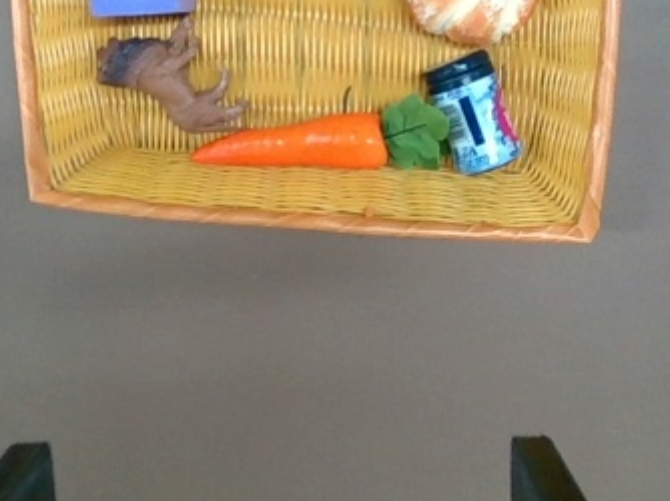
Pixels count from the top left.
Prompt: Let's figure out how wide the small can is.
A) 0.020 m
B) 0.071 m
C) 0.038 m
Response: C) 0.038 m

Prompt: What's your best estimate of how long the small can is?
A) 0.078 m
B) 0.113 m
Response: A) 0.078 m

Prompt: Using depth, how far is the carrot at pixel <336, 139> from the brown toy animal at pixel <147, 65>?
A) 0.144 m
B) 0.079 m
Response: A) 0.144 m

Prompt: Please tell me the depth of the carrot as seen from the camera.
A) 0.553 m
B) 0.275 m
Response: A) 0.553 m

